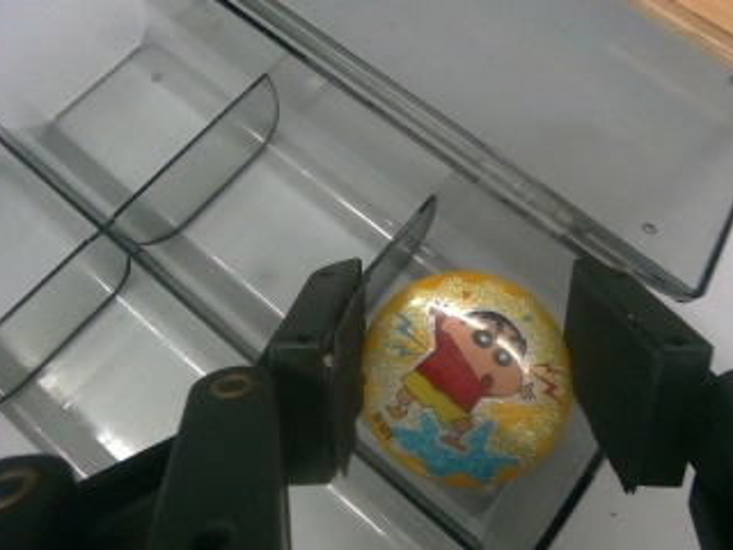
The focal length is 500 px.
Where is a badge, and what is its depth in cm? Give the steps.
Pixel: (466, 356)
Edges: (468, 273), (468, 484)
Size in the image = 484 − 273 = 211 px
Actual size ≈ 3.6 cm
Depth = focal length × actual size / size in the image = 500 × 3.6 / 211 = 8.5 cm
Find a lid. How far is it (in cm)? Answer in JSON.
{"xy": [596, 101], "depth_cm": 16.8}
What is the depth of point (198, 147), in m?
0.13
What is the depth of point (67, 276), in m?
0.12
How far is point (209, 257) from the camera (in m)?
0.14
